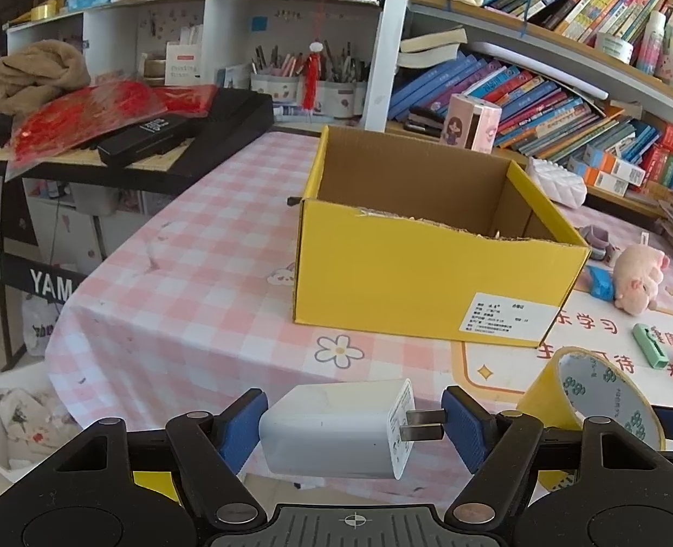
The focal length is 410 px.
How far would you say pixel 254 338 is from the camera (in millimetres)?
324

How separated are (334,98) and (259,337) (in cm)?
72.6

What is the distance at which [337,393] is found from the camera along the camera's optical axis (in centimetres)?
13.5

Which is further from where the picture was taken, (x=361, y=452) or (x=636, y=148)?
(x=636, y=148)

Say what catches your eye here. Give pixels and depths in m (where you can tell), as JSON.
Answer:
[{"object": "keyboard piano", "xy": [101, 139]}, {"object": "open yellow cardboard box", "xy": [431, 276], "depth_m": 0.307}, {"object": "white plug charger", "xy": [336, 430], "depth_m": 0.118}]

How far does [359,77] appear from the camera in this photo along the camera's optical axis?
889 mm

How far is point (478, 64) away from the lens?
71.4 centimetres

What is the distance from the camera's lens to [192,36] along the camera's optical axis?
802 mm

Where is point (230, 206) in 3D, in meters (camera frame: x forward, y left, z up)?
(0.499, 0.136, 0.086)

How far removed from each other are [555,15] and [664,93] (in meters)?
0.28

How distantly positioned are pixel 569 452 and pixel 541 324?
28.5 centimetres

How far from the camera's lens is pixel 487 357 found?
0.33 meters

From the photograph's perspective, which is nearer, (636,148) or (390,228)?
(390,228)

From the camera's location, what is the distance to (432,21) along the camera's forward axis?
0.74 metres

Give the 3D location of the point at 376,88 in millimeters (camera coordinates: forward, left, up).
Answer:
(711, -73, 353)

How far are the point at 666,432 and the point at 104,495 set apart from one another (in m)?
0.25

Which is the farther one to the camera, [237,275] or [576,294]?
[576,294]

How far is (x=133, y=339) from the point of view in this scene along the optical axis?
0.33m
